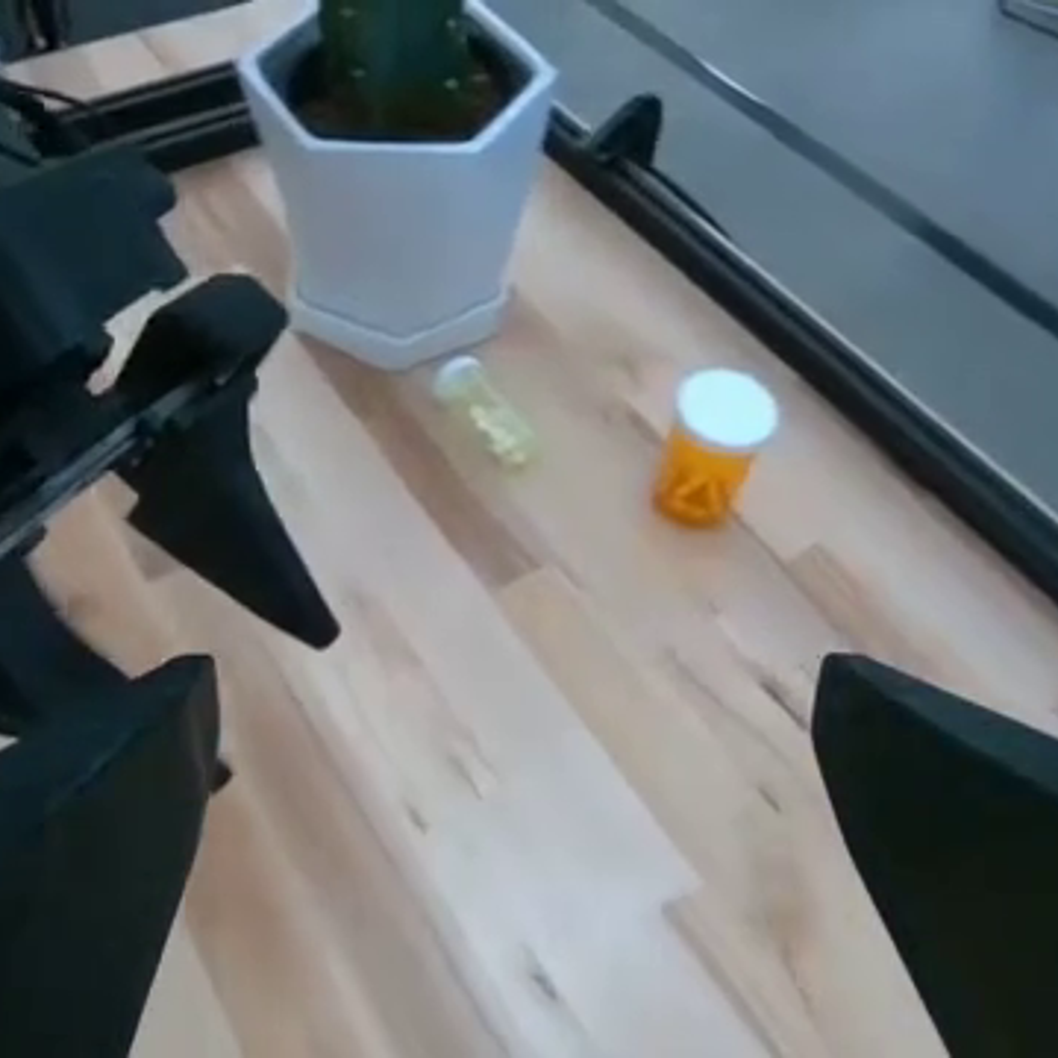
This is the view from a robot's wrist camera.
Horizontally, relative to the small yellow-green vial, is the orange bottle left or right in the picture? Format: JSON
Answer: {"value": "right"}
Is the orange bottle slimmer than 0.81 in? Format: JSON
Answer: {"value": false}
